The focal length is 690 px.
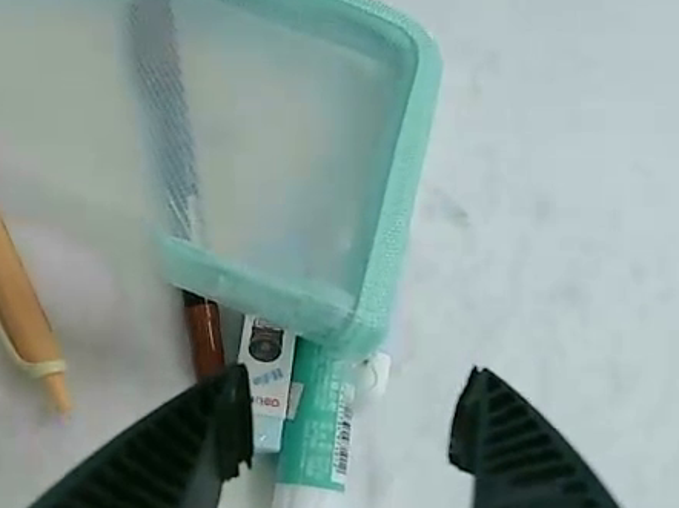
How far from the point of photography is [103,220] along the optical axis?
0.688 ft

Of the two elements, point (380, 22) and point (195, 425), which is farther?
point (380, 22)

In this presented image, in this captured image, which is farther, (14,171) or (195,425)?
(14,171)

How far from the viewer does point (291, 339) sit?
0.193m

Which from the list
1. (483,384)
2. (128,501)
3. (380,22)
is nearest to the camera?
(128,501)

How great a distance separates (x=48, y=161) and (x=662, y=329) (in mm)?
208

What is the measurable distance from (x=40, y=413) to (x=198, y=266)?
6.0 centimetres

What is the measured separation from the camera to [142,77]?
0.230 metres

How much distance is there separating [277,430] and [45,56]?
0.472 feet

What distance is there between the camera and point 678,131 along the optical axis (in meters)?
0.270

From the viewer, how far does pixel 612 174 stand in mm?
257

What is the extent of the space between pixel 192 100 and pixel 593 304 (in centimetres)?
15.0

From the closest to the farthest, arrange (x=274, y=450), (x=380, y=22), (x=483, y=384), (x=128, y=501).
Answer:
(x=128, y=501)
(x=483, y=384)
(x=274, y=450)
(x=380, y=22)

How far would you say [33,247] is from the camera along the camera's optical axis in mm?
202

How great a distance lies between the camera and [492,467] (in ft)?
0.337

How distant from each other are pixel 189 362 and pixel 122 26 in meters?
0.119

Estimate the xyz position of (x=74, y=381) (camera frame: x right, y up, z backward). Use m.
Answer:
(-0.075, -0.036, -0.191)

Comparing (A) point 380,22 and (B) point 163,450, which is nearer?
(B) point 163,450

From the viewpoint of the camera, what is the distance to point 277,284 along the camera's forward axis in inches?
7.90

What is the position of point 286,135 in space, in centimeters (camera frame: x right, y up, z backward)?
(-1.8, 4.0, -23.4)

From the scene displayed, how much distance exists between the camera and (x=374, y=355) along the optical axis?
0.662 ft

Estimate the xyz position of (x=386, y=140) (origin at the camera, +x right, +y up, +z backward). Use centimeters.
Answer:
(1.6, 3.8, -23.7)

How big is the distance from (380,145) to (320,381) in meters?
0.089
